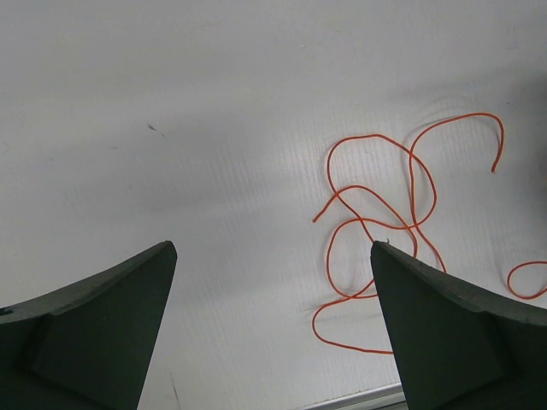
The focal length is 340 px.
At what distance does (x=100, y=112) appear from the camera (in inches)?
10.23

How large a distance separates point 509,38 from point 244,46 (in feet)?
0.708

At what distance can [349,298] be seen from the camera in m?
0.289

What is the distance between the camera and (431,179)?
0.281 meters

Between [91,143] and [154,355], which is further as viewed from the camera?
[154,355]

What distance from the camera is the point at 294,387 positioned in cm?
30.1

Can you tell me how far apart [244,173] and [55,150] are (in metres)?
0.150

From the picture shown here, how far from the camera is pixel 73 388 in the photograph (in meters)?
0.076

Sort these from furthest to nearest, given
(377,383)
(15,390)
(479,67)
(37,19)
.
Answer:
(377,383), (479,67), (37,19), (15,390)

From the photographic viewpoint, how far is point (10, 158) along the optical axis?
0.261m

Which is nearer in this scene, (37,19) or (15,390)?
(15,390)

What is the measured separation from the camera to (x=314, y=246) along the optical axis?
284 millimetres

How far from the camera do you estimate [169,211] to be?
0.896 ft

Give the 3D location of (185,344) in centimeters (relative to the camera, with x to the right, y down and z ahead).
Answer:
(-7.8, 11.6, 28.9)

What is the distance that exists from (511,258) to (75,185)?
378mm

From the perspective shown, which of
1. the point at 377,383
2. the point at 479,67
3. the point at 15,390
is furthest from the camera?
the point at 377,383

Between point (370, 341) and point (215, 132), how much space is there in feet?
0.740

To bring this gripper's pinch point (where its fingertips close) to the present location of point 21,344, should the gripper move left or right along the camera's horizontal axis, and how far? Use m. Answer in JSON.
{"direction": "left", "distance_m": 0.045}

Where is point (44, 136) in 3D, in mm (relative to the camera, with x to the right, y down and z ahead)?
(-181, -58, 260)

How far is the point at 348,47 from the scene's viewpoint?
0.867 ft

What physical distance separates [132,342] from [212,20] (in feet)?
0.789

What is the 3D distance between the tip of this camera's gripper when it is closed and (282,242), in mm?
133

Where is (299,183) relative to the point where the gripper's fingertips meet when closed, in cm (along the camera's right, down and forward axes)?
(2.2, -3.9, 12.7)

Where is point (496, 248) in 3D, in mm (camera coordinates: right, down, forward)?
(196, 34, 294)

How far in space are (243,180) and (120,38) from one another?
0.143m

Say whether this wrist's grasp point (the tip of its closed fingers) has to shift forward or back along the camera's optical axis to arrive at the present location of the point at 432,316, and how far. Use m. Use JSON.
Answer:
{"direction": "back", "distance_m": 0.057}

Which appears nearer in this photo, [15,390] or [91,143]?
[15,390]
